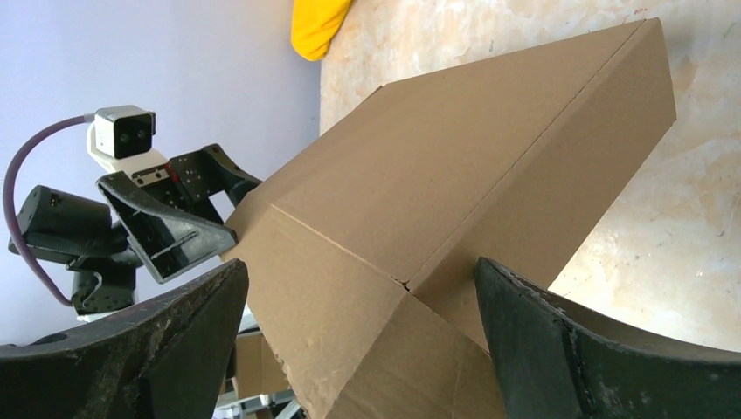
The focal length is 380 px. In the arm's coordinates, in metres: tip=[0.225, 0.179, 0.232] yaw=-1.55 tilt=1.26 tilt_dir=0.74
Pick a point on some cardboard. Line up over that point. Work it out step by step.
Cardboard: at (480, 161)
Spot straight below the gripper: (374, 262)
Error right in the picture ≈ 0.005 m
Error up in the picture ≈ 0.041 m
Picture right, in the arm's axes = (cos(yaw), sin(yaw)) = (cos(-1.55), sin(-1.55)) = (0.021, -1.000)
Picture up, in the arm's axes = (-sin(yaw), cos(yaw)) = (1.000, 0.021)
Move = error right * picture right + error up * picture up = 0.005 * (0.021, -1.000) + 0.041 * (1.000, 0.021) = (0.041, -0.004) m
New position = tip + move = (0.225, 0.179) + (0.041, -0.004) = (0.266, 0.175) m
Length of the move = sqrt(0.041^2 + (-0.004)^2) = 0.041 m
Already lined up (within 0.02 m)? 0.041 >= 0.02, so no
